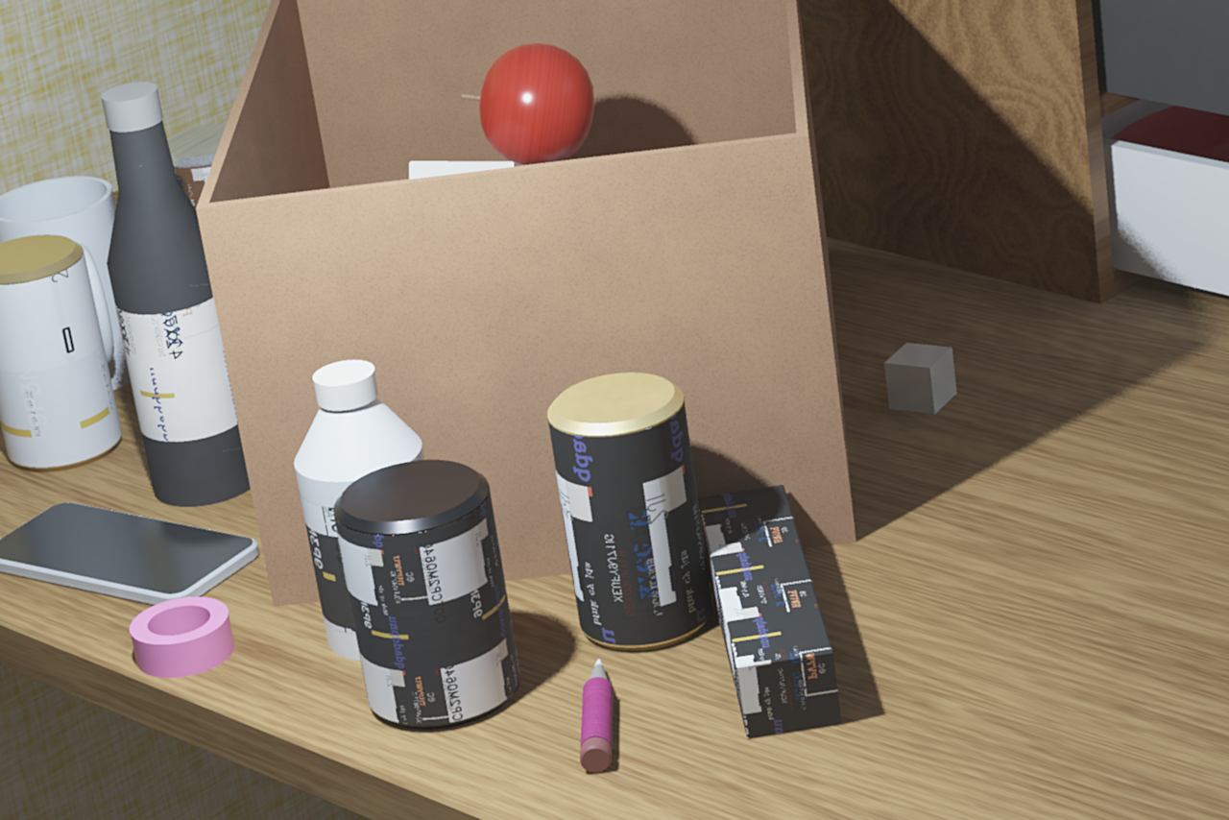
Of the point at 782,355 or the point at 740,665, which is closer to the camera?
the point at 740,665

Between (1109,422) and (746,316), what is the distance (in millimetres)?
248

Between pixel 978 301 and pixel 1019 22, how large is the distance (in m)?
0.169

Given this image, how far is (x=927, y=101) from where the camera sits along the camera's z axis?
2058mm

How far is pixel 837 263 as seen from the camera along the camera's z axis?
2.126 m

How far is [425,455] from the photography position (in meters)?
1.765

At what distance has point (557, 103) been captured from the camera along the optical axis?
1.907m

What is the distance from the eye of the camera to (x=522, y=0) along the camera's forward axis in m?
2.078

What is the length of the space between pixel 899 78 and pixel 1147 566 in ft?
1.496

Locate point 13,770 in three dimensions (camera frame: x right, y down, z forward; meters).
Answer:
(-0.421, 0.252, 2.460)

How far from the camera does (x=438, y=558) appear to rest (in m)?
1.621

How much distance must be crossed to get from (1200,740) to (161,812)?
3.869ft

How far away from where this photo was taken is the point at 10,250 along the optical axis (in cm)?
198.3

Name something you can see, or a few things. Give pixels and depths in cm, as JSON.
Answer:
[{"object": "can", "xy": [427, 593], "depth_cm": 162.6}]

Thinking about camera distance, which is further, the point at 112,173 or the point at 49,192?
the point at 112,173

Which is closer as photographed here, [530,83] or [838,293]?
[530,83]

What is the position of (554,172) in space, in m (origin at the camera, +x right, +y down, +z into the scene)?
(-0.029, -0.115, 1.702)

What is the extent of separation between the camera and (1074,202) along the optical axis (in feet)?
6.563
